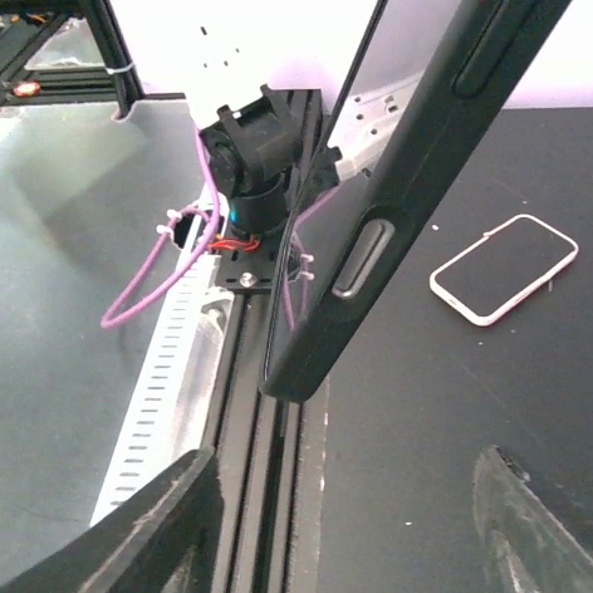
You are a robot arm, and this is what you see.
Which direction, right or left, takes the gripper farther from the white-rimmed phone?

Left.

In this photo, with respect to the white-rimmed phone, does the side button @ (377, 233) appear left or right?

Left.

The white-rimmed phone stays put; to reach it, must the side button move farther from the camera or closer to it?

Farther.

